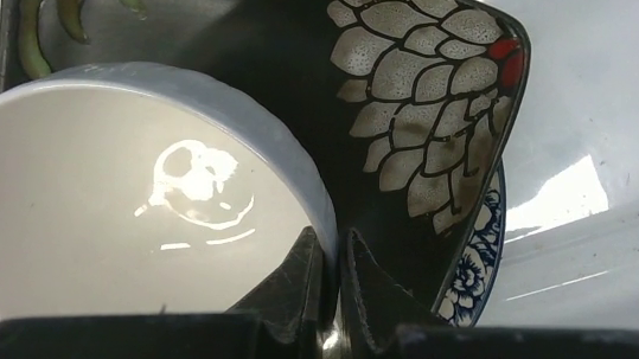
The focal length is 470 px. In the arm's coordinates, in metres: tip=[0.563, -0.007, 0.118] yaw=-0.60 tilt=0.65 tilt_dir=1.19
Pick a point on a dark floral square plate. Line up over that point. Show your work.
Dark floral square plate: at (394, 75)
Where the gripper would land: (350, 200)
Gap right in the picture ≈ 0.016 m
Gap up in the picture ≈ 0.049 m
Picture right, in the arm's axes = (cos(yaw), sin(yaw)) = (cos(-0.60), sin(-0.60)) = (0.825, -0.565)
Picture up, in the arm's axes = (-sin(yaw), cos(yaw)) = (0.565, 0.825)
Move = gap right · picture right + gap up · picture up = 0.016 · (0.825, -0.565) + 0.049 · (0.565, 0.825) = (0.041, 0.031) m
Goal = tip + move = (0.563, -0.007) + (0.041, 0.031) = (0.604, 0.024) m
Distance to move = √(0.041² + 0.031²) = 0.051 m
Already lined up (within 0.02 m)? 0.051 ≥ 0.02, so no
